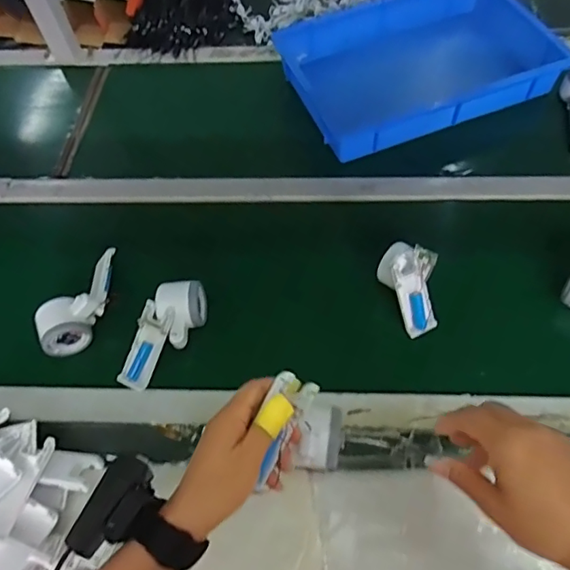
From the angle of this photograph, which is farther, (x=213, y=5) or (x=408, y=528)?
(x=213, y=5)

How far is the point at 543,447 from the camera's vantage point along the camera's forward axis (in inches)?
12.78

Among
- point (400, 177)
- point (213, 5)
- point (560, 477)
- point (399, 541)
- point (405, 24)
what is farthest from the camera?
point (213, 5)

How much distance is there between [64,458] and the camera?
0.57 metres

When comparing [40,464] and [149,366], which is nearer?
[40,464]

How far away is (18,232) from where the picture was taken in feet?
2.70

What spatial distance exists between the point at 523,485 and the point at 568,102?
2.364ft

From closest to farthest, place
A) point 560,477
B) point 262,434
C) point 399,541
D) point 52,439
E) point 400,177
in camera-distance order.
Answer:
point 560,477, point 262,434, point 399,541, point 52,439, point 400,177

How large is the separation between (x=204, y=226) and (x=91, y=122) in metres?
0.29

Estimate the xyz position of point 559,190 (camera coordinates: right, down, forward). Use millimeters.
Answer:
(403, -139, 728)

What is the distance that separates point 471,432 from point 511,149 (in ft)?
1.89

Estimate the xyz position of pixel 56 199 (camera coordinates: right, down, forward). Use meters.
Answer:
(-0.357, -0.134, 0.804)

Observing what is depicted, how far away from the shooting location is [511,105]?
0.83m

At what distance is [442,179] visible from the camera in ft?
2.48

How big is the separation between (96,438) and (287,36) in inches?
28.14

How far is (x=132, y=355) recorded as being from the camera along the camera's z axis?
62.8cm

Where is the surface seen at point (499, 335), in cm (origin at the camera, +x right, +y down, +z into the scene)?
(30.8, 7.3, 71.9)

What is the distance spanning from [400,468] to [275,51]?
2.466 feet

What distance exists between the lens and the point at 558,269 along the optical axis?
684 mm

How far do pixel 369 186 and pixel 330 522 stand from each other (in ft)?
1.53

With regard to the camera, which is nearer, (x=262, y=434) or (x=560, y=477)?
(x=560, y=477)

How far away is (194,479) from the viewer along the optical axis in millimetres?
383

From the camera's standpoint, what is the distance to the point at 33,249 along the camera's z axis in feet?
2.69
